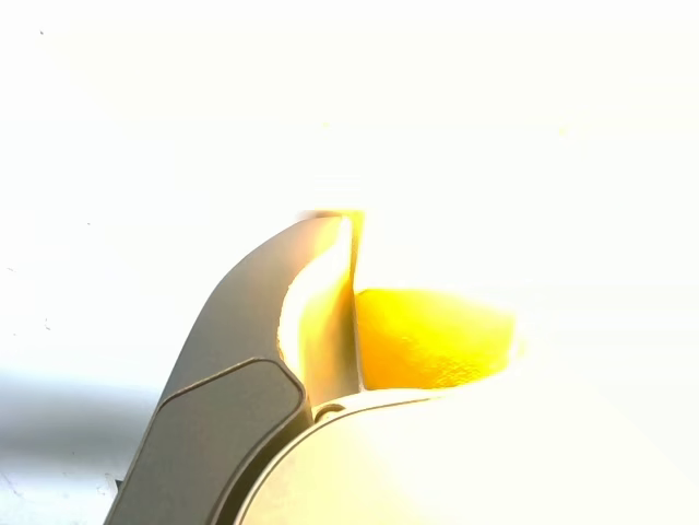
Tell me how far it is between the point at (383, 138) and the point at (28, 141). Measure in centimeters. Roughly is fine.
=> About 12 centimeters.
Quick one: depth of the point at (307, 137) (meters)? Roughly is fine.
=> About 0.13 meters.
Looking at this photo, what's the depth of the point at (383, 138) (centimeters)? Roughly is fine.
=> I'd estimate 12 centimeters.
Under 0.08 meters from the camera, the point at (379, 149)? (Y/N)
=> N
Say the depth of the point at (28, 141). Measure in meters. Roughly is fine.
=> It's about 0.14 meters away.
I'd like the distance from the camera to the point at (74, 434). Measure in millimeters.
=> It's roughly 240 millimeters from the lens.
